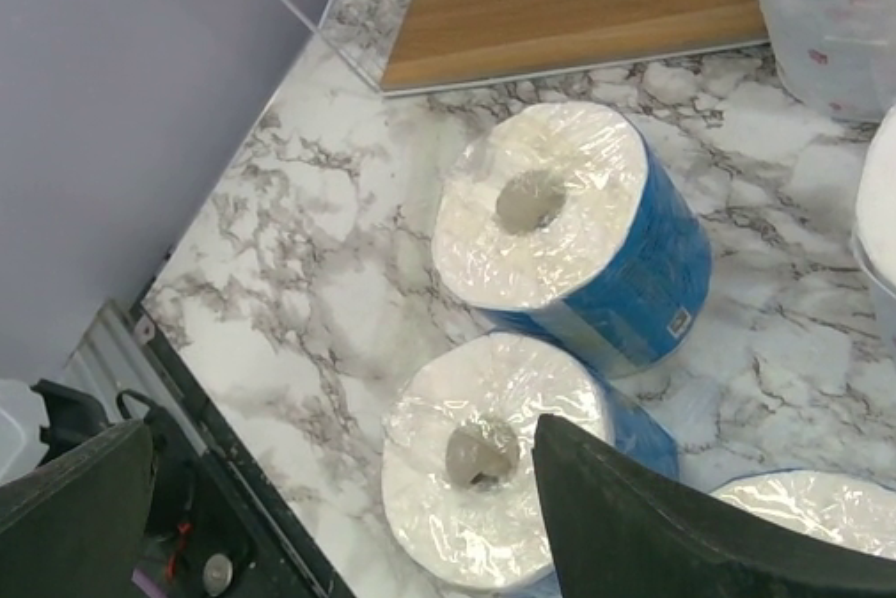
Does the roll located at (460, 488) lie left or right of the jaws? right
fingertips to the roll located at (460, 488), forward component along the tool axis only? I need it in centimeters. about 6.1 cm
